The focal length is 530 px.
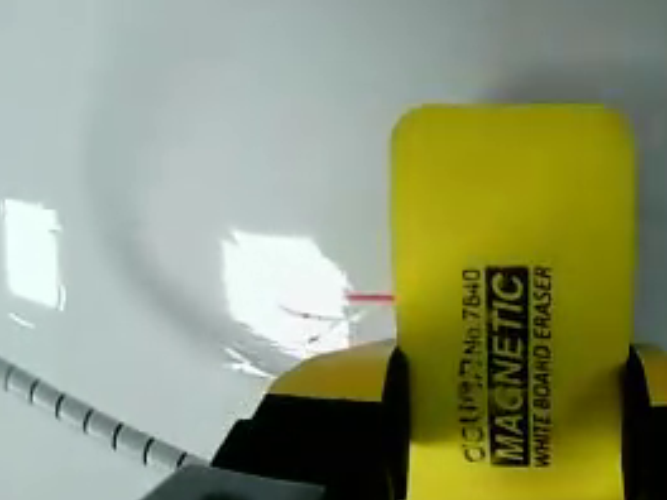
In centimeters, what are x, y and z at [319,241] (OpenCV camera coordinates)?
(-0.4, -0.2, 15.3)

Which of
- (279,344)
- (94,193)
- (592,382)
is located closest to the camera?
(592,382)

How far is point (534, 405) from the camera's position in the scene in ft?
0.297

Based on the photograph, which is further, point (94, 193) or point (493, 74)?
point (94, 193)

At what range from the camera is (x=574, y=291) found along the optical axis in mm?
86

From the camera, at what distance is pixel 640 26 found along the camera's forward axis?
111 millimetres

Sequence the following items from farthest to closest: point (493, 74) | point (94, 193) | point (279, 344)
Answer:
point (94, 193) → point (279, 344) → point (493, 74)

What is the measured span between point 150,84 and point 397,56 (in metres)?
0.088

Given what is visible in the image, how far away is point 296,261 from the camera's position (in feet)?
0.513

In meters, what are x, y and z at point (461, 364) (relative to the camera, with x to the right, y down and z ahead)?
(0.022, 0.021, 0.094)

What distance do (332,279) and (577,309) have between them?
0.258 feet

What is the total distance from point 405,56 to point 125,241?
0.383 feet

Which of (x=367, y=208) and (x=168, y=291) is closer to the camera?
(x=367, y=208)

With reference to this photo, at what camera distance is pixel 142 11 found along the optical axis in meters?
0.169

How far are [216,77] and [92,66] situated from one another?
6.2 cm

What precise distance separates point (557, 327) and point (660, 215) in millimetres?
57

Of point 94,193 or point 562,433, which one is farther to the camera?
point 94,193

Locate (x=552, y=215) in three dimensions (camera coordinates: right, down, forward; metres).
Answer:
(0.038, -0.005, 0.087)

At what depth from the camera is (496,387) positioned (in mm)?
93

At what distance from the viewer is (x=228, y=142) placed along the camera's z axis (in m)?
0.160

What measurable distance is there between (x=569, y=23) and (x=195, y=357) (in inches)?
6.12

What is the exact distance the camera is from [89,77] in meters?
0.182

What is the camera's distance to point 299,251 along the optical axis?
0.510ft
